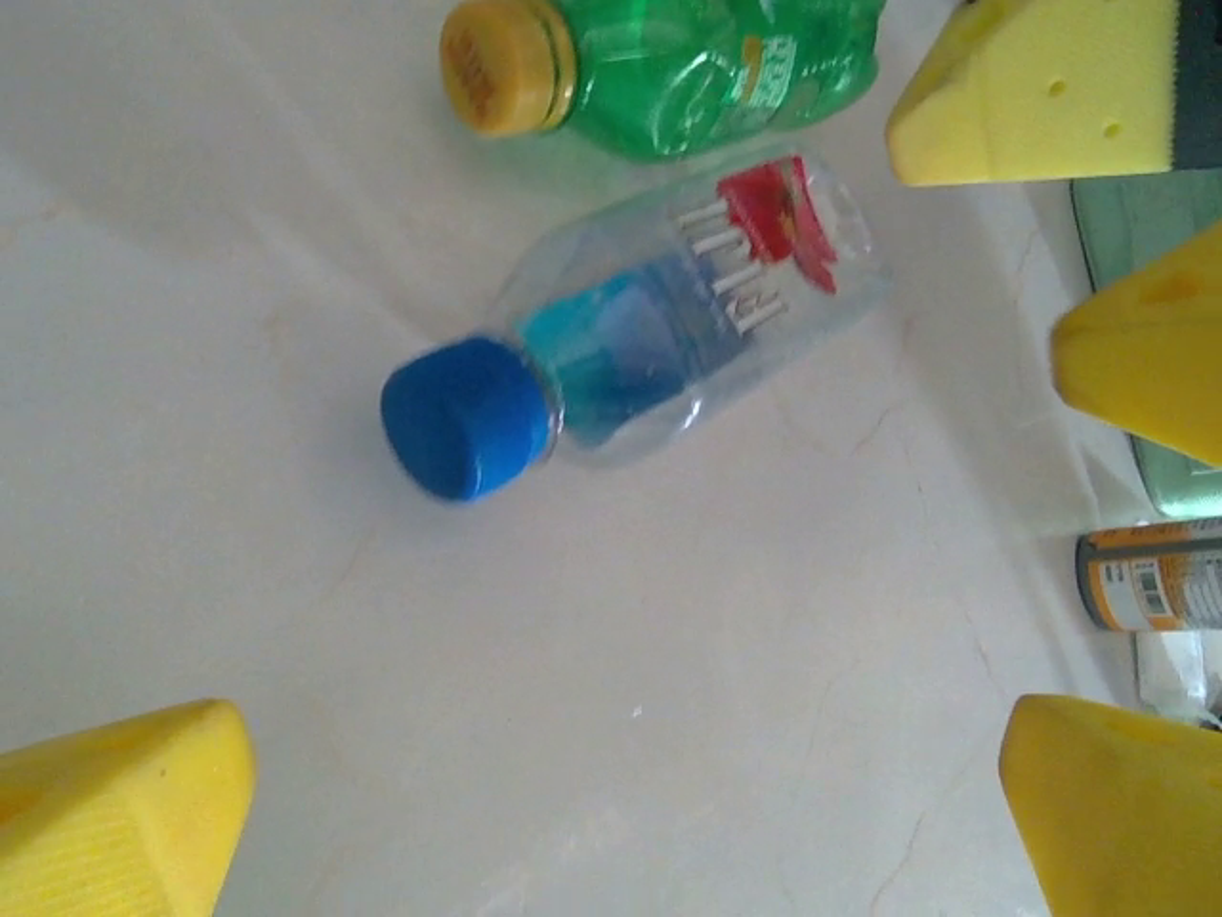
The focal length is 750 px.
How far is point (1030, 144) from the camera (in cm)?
16.0
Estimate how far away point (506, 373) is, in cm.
14.5
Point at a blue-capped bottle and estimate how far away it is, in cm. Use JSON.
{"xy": [659, 304], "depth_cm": 16.1}
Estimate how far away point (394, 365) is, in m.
0.18
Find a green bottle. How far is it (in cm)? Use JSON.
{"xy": [655, 77], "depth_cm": 18.9}
